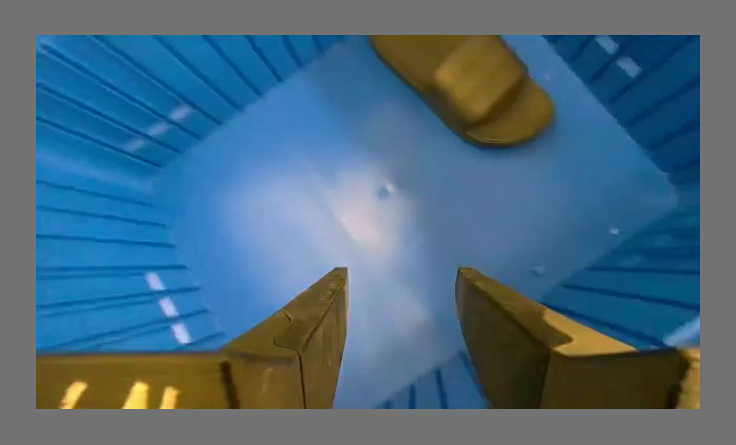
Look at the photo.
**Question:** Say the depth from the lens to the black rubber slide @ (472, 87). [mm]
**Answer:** 327 mm.

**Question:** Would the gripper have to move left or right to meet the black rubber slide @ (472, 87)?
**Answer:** Right, that's it.

